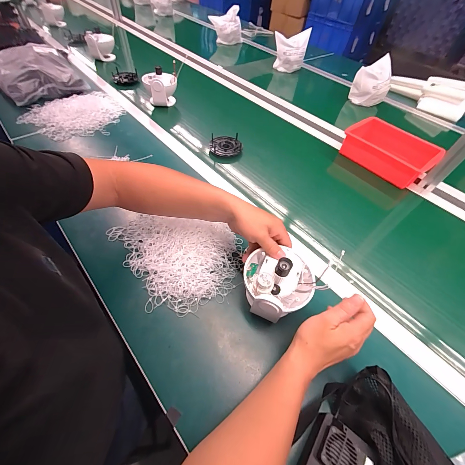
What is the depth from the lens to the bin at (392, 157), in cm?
71.6
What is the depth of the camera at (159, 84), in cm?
83.9
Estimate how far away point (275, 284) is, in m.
0.344
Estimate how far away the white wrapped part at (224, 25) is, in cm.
134.0
